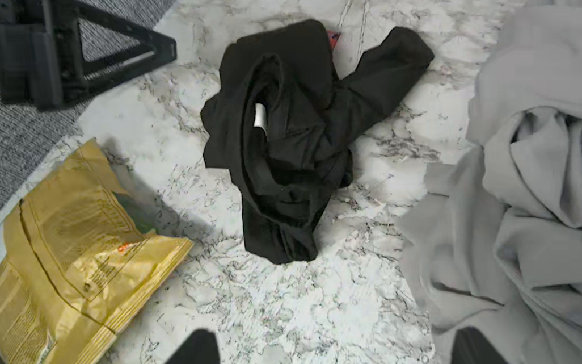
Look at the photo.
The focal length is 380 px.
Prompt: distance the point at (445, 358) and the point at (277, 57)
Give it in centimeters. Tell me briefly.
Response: About 27.6 centimetres.

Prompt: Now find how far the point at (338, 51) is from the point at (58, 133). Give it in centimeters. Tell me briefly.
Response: roughly 51.1 centimetres

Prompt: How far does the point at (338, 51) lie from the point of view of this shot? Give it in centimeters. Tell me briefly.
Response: Around 47.0 centimetres.

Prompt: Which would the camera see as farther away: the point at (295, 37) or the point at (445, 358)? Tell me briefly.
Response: Farther: the point at (295, 37)

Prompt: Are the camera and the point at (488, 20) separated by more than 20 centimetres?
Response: Yep.

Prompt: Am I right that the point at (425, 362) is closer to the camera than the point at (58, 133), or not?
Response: Yep.

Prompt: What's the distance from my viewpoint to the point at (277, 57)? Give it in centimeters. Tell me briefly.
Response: Approximately 36.5 centimetres.

